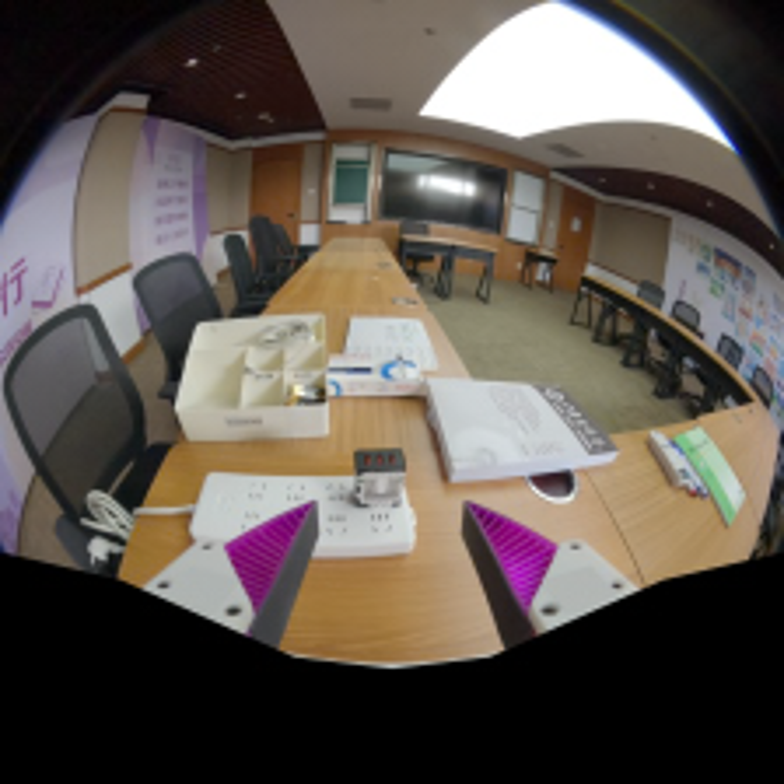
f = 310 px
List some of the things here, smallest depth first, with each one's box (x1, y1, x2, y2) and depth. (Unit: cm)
1. small black cube device: [354, 448, 406, 508]; 25.4 cm
2. white power strip: [189, 472, 416, 560]; 25.5 cm
3. white storage box: [175, 315, 329, 441]; 37.2 cm
4. thick white book: [427, 378, 616, 483]; 40.1 cm
5. black mesh office chair: [133, 252, 224, 402]; 92.8 cm
6. black mesh office chair: [224, 234, 273, 315]; 134.7 cm
7. black mesh office chair: [248, 214, 294, 294]; 194.9 cm
8. wooden door: [252, 144, 304, 245]; 395.8 cm
9. black mesh office chair: [399, 220, 438, 280]; 438.9 cm
10. large black screen: [382, 150, 508, 231]; 444.3 cm
11. wooden door: [553, 186, 595, 290]; 481.0 cm

